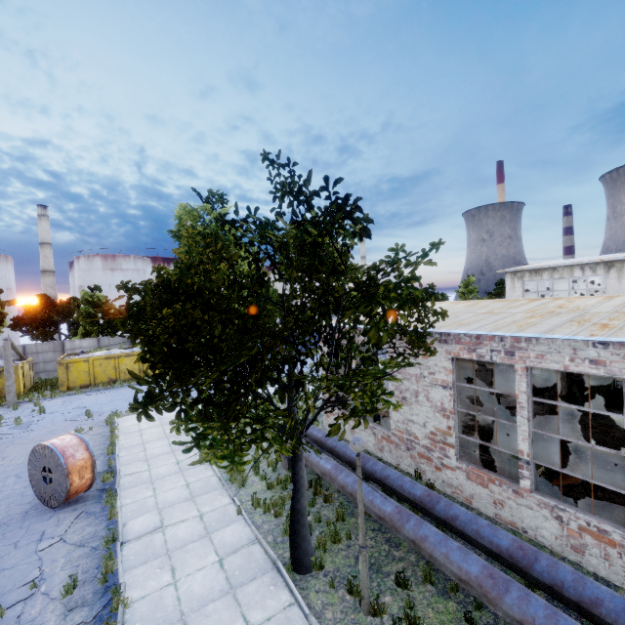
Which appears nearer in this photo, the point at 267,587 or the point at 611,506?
the point at 267,587

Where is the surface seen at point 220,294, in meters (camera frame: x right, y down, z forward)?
(-1.19, -0.23, 4.03)

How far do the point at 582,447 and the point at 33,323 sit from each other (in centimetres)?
4388

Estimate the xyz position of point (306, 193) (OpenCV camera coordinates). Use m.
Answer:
(-0.07, -1.39, 3.65)

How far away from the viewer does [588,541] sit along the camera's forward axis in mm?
6723

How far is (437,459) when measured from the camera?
981 cm

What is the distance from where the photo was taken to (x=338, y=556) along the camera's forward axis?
7.48m

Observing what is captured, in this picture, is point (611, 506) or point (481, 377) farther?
point (481, 377)

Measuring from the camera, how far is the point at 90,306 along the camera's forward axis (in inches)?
1351

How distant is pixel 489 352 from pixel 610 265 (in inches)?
895

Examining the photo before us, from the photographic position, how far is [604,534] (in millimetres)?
6492

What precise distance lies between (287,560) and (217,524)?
2.48m

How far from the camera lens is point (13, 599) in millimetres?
6770

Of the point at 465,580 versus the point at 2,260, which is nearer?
the point at 465,580

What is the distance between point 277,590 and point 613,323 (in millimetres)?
9529

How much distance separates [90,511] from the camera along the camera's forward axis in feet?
31.9

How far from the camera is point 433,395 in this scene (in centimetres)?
981

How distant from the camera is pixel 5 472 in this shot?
12523 mm

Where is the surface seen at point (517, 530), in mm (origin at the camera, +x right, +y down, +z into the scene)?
(5202, 5549, 7945)

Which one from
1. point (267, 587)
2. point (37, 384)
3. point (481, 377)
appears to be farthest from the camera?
point (37, 384)

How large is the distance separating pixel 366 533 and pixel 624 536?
5.33 metres

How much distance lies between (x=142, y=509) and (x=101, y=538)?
4.14 ft

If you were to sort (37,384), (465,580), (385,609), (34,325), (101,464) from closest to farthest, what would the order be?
(465,580), (385,609), (101,464), (37,384), (34,325)
